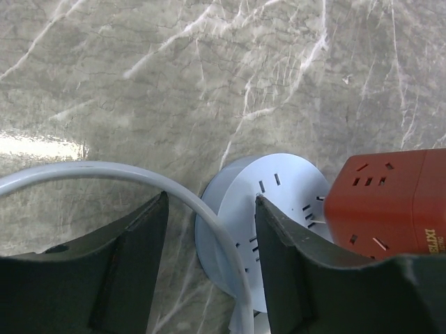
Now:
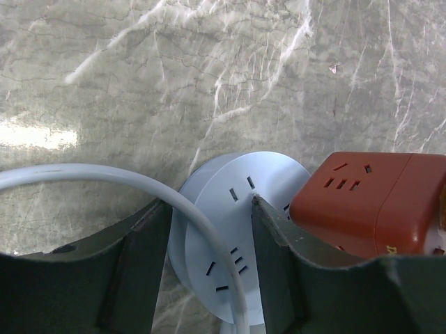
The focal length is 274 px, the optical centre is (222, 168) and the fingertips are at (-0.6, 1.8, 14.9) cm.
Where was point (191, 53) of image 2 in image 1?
[226, 59]
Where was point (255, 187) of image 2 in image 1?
[280, 184]
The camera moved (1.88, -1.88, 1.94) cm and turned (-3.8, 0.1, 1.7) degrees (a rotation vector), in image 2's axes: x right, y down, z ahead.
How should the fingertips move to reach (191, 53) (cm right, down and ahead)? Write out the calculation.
Same point in image 1: (226, 59)
Lens distortion: small
Corrected for the turn = (226, 59) rotated by (3.8, -0.1, -1.7) degrees = (222, 37)
Shift in x = 222 − 191 = 31 px
Pixels from centre = 222 − 222 = 0 px
Depth = (focal length × move right − pixels from centre × move ahead) ÷ shift = (274 × 1.88 − 0 × 1.94) ÷ 31 = (515.12 − 0) ÷ 31 = 515.12 ÷ 31 = 16.6 cm
Right of the camera = (x − centre x) × depth ÷ focal length = (191 − 222) × 16.6 ÷ 274 = -1.9 cm
Down from the camera = (y − centre y) × depth ÷ focal length = (53 − 168) × 16.6 ÷ 274 = -7.0 cm
From the fingertips = (right, down, depth) − fingertips = (-1.9, -7.0, 16.6) − (-0.6, 1.8, 14.9) = (-1.3, -8.8, 1.7) cm
Would the fingertips close on that exact spot? no
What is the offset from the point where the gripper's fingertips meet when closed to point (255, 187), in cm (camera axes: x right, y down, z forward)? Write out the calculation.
Same point in image 1: (280, 184)
Lens distortion: small
Corrected for the turn = (280, 184) rotated by (3.8, -0.1, -1.7) degrees = (280, 164)
Shift in x = 280 − 255 = 25 px
Pixels from centre = 280 − 222 = 58 px
Depth = (focal length × move right − pixels from centre × move ahead) ÷ shift = (274 × 1.88 − 58 × 1.94) ÷ 25 = (515.12 − 112.52) ÷ 25 = 402.6 ÷ 25 = 16.1 cm
Right of the camera = (x − centre x) × depth ÷ focal length = (255 − 222) × 16.1 ÷ 274 = 1.9 cm
Down from the camera = (y − centre y) × depth ÷ focal length = (187 − 168) × 16.1 ÷ 274 = 1.1 cm
From the fingertips = (right, down, depth) − fingertips = (1.9, 1.1, 16.1) − (-0.6, 1.8, 14.9) = (2.5, -0.7, 1.2) cm
Would the fingertips close on that exact spot? maybe
